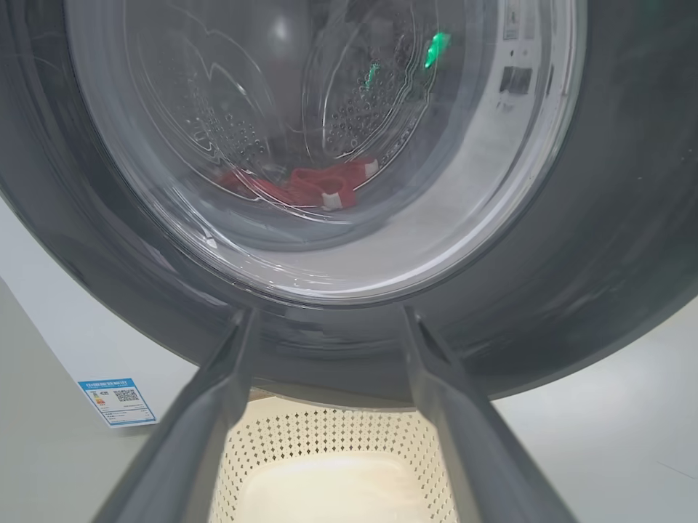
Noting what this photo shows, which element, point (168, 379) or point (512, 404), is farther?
point (512, 404)

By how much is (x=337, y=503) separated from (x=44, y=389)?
0.478 m

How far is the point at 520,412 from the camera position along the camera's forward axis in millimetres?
555

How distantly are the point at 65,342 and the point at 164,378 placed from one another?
0.112 metres

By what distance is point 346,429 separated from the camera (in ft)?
1.431

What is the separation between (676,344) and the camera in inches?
27.63

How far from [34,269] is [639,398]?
2.741ft

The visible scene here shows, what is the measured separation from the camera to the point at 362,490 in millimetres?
440

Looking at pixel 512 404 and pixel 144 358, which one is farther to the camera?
pixel 512 404

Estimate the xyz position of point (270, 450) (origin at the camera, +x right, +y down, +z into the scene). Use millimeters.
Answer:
(-95, 231, 428)

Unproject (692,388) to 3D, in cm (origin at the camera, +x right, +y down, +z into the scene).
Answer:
(58.3, 21.7, 62.0)

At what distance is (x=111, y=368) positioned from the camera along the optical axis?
0.377 m

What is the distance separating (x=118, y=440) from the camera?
0.462 m

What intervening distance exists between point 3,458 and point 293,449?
1.303 ft

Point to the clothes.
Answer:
[301,186]

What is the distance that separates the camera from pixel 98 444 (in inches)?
17.94

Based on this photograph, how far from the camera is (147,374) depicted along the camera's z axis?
1.293 feet
